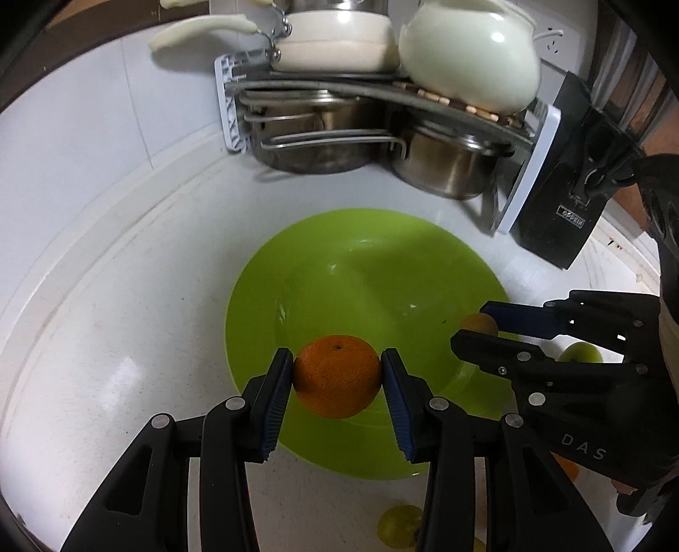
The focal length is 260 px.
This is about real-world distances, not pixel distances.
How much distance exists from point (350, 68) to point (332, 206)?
16.7cm

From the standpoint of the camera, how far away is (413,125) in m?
0.252

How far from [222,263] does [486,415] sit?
0.803 feet

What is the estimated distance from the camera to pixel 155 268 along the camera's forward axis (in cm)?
21.8

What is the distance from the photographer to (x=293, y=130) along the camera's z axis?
0.829ft

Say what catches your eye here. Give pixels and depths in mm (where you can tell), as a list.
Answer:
- pot rack [382, 97]: 201 mm
- black knife block [568, 204]
- green plate [369, 276]: 213 mm
- brown fruit [479, 325]: 135 mm

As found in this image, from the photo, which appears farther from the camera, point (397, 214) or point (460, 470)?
point (397, 214)

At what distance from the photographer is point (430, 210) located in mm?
283

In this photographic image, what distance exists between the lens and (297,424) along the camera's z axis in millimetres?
134

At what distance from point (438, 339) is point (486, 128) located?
0.632 ft

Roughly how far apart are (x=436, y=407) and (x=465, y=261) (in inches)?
6.77

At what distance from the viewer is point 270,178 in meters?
0.312

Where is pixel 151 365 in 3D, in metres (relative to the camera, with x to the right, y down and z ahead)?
(-0.145, 0.061, 0.160)

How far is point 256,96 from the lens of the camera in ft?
0.755

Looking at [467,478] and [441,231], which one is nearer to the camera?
[467,478]

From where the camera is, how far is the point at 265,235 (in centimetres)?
24.7

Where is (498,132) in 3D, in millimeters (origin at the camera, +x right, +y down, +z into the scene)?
(147, -141, 172)

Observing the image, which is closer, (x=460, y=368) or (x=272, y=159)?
(x=460, y=368)
